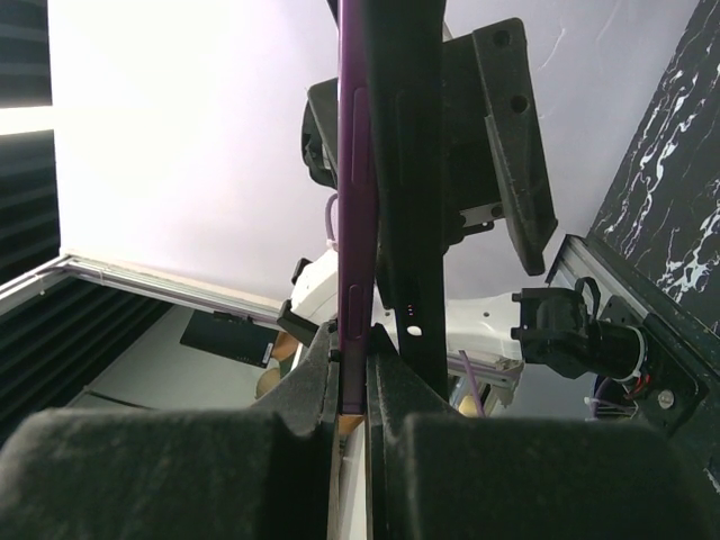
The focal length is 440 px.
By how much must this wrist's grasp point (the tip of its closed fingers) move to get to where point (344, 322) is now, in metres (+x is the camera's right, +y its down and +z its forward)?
(-0.002, -0.008, -0.040)

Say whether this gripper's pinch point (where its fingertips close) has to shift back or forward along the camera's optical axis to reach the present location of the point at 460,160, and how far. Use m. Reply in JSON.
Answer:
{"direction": "forward", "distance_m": 0.081}

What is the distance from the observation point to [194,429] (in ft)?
0.110

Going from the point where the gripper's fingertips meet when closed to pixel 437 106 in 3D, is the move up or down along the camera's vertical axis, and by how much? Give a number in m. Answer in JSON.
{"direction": "up", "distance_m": 0.052}

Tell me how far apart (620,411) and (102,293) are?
11.345 ft

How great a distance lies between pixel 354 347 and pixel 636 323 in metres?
0.527

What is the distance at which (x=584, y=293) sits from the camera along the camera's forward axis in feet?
1.960

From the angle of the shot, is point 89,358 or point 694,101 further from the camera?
point 89,358

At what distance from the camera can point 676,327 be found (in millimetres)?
463

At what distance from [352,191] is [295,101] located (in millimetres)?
687

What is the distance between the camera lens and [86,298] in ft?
10.113

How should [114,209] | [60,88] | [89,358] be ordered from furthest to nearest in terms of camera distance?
1. [89,358]
2. [114,209]
3. [60,88]

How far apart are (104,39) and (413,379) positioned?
0.847 meters

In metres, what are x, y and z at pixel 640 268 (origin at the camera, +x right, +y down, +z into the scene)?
(0.349, -0.008, 0.544)

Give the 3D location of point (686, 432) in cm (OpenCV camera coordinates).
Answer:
(31.0, 15.0, 41.4)

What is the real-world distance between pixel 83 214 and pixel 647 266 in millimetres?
942

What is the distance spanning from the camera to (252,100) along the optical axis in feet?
2.378

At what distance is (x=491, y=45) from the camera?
0.200 metres

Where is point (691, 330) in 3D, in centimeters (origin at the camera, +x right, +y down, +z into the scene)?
(33.4, 5.6, 44.1)

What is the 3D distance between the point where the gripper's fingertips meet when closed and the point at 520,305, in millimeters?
397

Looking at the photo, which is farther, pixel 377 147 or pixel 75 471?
pixel 377 147

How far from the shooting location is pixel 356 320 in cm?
10.9

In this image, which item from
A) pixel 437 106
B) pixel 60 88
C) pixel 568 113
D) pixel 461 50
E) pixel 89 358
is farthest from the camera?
pixel 89 358

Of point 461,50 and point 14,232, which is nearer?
point 461,50

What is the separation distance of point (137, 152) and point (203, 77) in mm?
186

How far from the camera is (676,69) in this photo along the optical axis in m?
0.576

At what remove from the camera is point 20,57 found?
2.115 m
